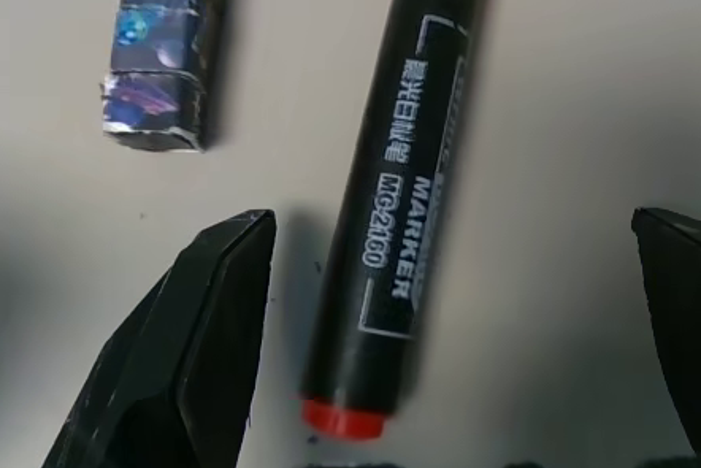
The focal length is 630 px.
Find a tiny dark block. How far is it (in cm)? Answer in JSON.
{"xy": [159, 45], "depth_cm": 12.8}
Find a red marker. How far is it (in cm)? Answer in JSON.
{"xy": [398, 135], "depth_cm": 12.2}
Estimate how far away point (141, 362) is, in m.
0.079
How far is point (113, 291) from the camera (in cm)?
13.3
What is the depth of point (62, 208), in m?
0.137
